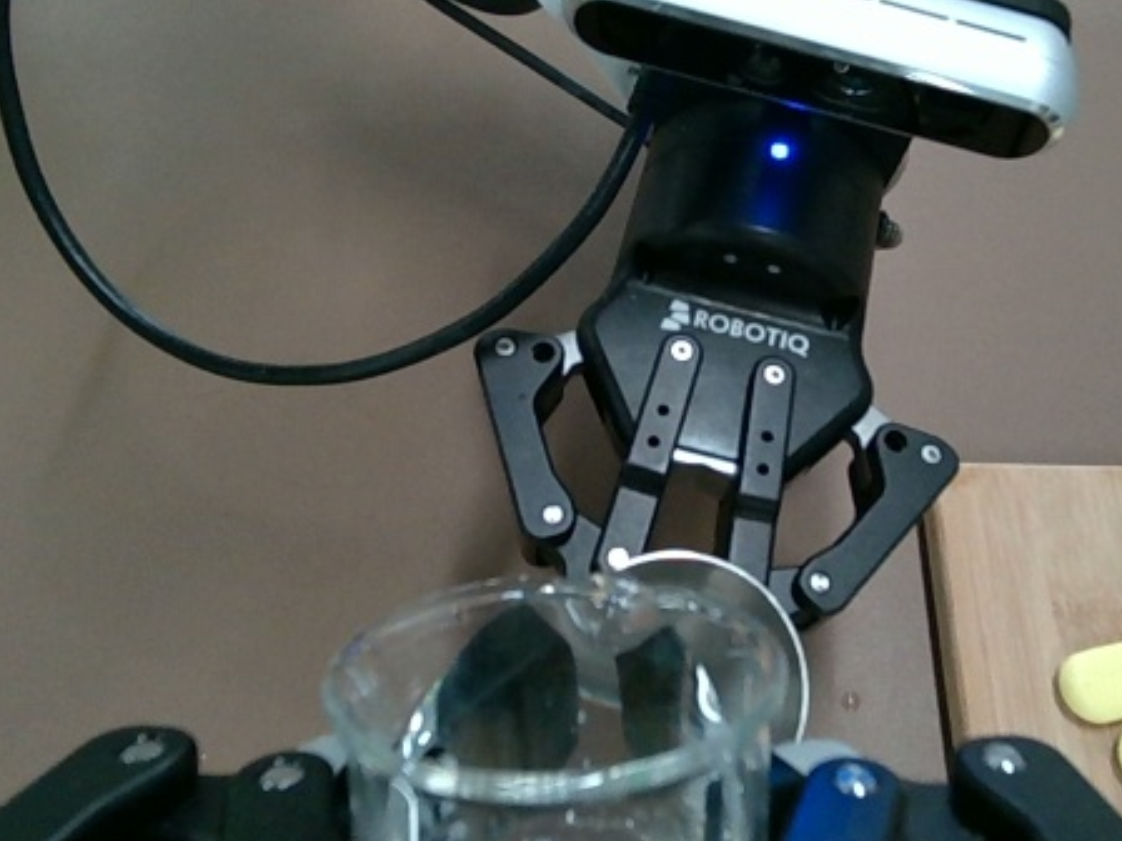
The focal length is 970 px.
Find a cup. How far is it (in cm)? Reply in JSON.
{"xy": [489, 792], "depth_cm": 10.6}
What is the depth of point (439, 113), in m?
0.475
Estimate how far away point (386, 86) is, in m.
0.486
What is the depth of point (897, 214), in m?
0.443
